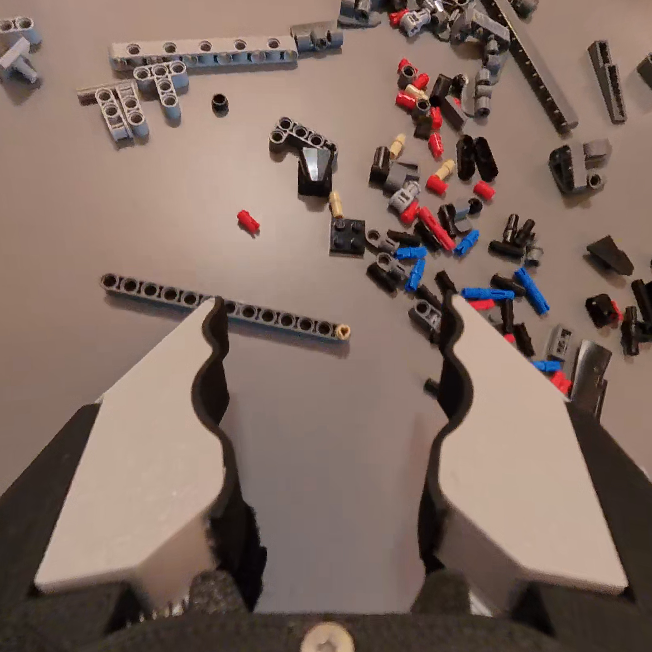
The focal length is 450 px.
1. How far away from the viewer does the surface at x=540, y=210 sit?
Options: 48.3 centimeters | 22.7 centimeters
22.7 centimeters
2. What's the distance to the surface at x=252, y=533 from the camera position?
Options: 74.7 centimeters | 35.7 centimeters | 17.1 centimeters | 8.2 centimeters
17.1 centimeters
3. I need to know which is nearer the camera, the surface at x=548, y=333 or the surface at x=16, y=311.
Options: the surface at x=548, y=333 | the surface at x=16, y=311
the surface at x=16, y=311
4. Along the viewing direction, how far away is the surface at x=201, y=116?
Options: 21.6 centimeters | 37.1 centimeters
21.6 centimeters
5. Which one is farther, camera-wise: the surface at x=549, y=91 or the surface at x=192, y=514?
Options: the surface at x=192, y=514 | the surface at x=549, y=91
the surface at x=549, y=91
